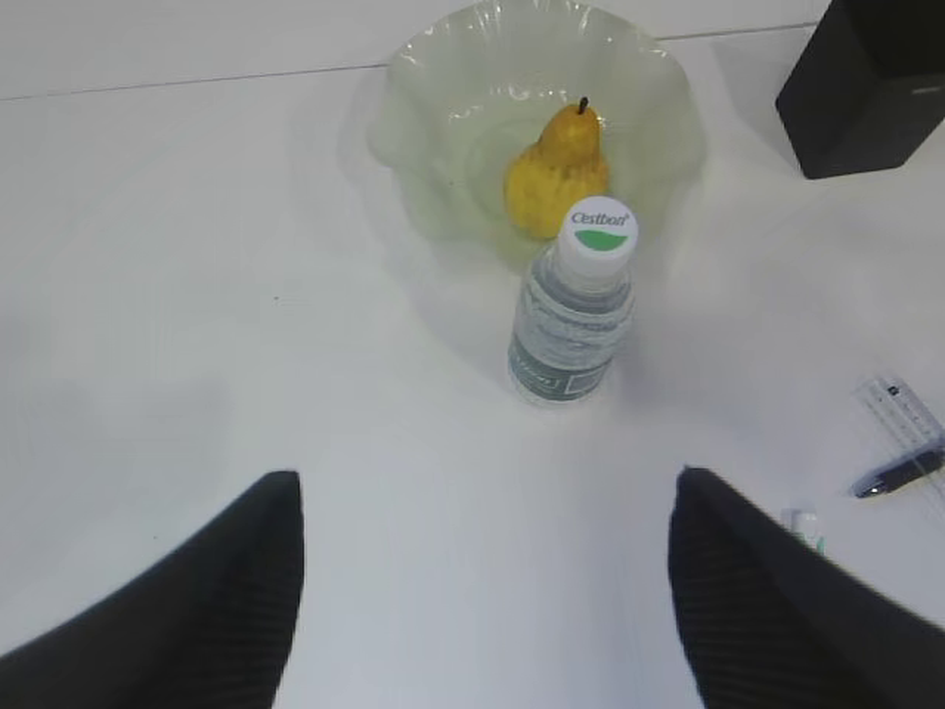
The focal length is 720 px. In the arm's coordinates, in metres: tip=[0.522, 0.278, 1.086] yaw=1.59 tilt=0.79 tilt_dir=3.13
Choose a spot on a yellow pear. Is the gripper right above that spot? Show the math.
Yellow pear: pixel (558, 170)
Where the gripper would land: (463, 614)
Gap right in the picture ~ 0.055 m
Gap up in the picture ~ 0.249 m
Picture right, in the arm's axes = (cos(yaw), sin(yaw)) = (cos(1.59), sin(1.59)) = (-0.019, 1.000)
Picture up, in the arm's axes = (-sin(yaw), cos(yaw)) = (-1.000, -0.019)
Move = gap right * picture right + gap up * picture up = 0.055 * (-0.019, 1.000) + 0.249 * (-1.000, -0.019) = (-0.250, 0.050) m
New position = tip + move = (0.522, 0.278) + (-0.250, 0.050) = (0.272, 0.328) m
Distance to move = sqrt((-0.250)**2 + 0.050**2) = 0.255 m
Lined up (within 0.02 m)? 0.255 >= 0.02, so no
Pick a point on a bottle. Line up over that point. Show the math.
Bottle: pixel (576, 302)
Where the gripper would land: (463, 614)
Gap right in the picture ~ 0.047 m
Gap up in the picture ~ 0.124 m
Picture right, in the arm's axes = (cos(yaw), sin(yaw)) = (cos(1.59), sin(1.59)) = (-0.019, 1.000)
Picture up, in the arm's axes = (-sin(yaw), cos(yaw)) = (-1.000, -0.019)
Move = gap right * picture right + gap up * picture up = 0.047 * (-0.019, 1.000) + 0.124 * (-1.000, -0.019) = (-0.125, 0.045) m
New position = tip + move = (0.522, 0.278) + (-0.125, 0.045) = (0.397, 0.323) m
Distance to move = sqrt((-0.125)**2 + 0.045**2) = 0.133 m
Lined up before the move (within 0.02 m)? 0.133 >= 0.02, so no
